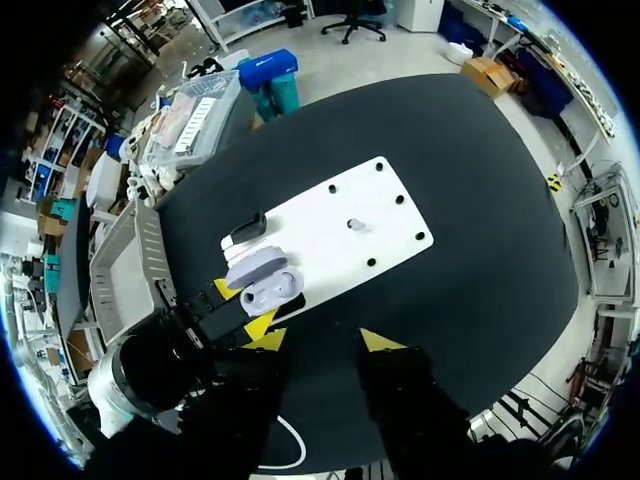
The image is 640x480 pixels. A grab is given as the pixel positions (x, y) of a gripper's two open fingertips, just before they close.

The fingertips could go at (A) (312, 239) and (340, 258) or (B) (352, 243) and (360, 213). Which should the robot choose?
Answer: B

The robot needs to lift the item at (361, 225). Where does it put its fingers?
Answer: [[355, 240], [359, 216]]

